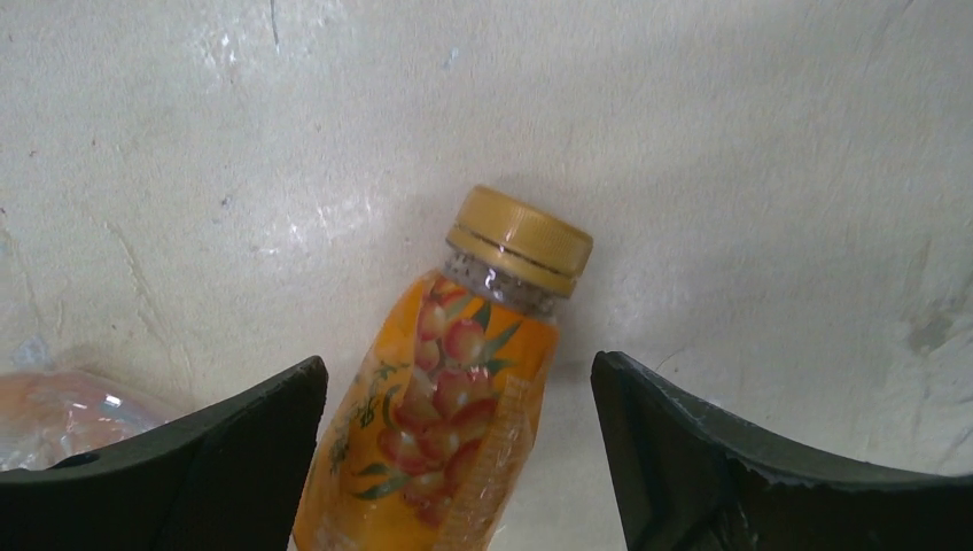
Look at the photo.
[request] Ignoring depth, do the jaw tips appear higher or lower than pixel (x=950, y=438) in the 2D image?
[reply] Higher
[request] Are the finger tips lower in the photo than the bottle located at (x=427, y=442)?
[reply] No
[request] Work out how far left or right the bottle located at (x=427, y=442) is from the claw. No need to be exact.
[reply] Left by 9 millimeters
